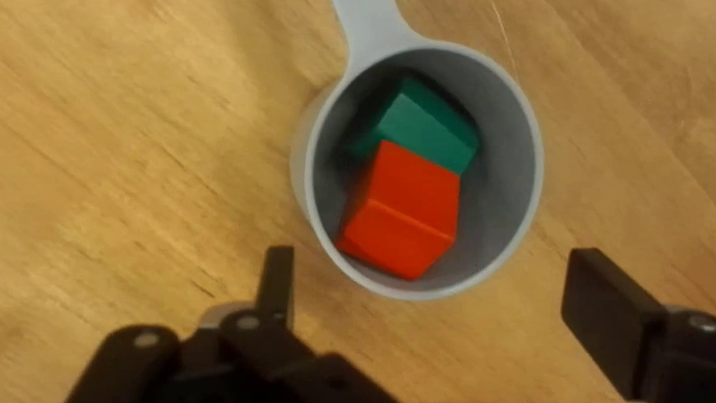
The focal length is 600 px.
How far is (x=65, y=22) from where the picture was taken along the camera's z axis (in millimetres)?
213

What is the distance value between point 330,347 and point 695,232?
19.5 cm

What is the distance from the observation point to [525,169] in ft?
0.700

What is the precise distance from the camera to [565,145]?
0.286 metres

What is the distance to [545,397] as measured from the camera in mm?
306

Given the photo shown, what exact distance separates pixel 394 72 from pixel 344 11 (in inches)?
1.90

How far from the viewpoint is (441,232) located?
7.93 inches

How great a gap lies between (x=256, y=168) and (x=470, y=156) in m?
0.084

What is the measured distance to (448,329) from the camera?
283 millimetres

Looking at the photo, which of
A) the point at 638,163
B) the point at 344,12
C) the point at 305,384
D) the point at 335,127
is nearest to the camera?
the point at 305,384

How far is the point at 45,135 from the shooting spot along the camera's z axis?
8.55 inches

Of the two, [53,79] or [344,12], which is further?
[53,79]

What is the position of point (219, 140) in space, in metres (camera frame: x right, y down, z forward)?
(-0.055, -0.024, 0.237)

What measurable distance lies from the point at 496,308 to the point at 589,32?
0.133 m

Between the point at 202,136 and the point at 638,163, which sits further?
the point at 638,163

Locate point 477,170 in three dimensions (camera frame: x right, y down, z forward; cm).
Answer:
(4.5, -1.2, 23.5)

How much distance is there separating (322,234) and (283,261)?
0.049 metres

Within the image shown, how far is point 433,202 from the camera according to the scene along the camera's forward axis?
20.7 cm

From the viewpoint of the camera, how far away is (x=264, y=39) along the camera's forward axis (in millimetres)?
236

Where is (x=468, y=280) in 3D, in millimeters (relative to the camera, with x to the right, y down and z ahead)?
(37, 27, 208)

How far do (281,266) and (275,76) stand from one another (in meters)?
0.117

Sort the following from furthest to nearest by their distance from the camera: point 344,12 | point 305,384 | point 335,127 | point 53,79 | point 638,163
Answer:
point 638,163 → point 335,127 → point 53,79 → point 344,12 → point 305,384

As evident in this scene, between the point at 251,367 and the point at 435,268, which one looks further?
the point at 435,268
